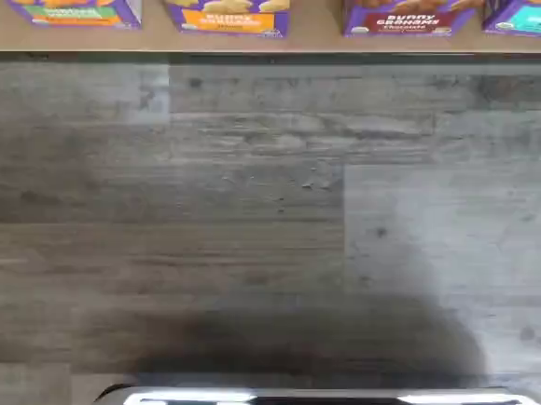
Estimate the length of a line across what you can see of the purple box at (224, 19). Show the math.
Actual size: about 13.8 cm
Edges: (173, 19), (288, 19)
Size in the image = 288 - 173 = 115 px
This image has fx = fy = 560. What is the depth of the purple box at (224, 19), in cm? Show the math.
Depth = focal length * actual size / size in the image = 560 * 13.8 / 115 = 67.2 cm
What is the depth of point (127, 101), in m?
0.797
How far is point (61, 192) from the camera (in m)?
0.800
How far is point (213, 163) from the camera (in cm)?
79.5
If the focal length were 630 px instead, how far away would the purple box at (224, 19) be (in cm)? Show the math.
Depth = focal length * actual size / size in the image = 630 * 13.8 / 115 = 75.6 cm
